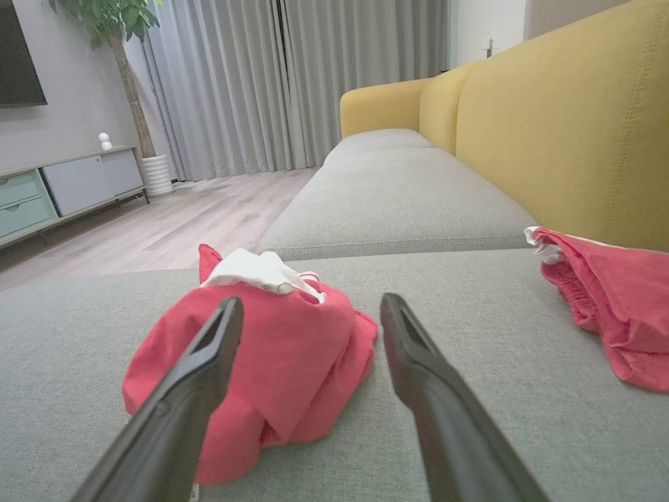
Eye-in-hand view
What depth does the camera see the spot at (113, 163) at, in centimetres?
251.5 cm.
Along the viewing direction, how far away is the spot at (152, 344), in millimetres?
175 mm.
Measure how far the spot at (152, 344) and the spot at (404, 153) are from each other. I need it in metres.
1.334 m.
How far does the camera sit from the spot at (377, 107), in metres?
2.636 m.
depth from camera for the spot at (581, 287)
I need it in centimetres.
28.4 cm.
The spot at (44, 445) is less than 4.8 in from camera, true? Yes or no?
No.
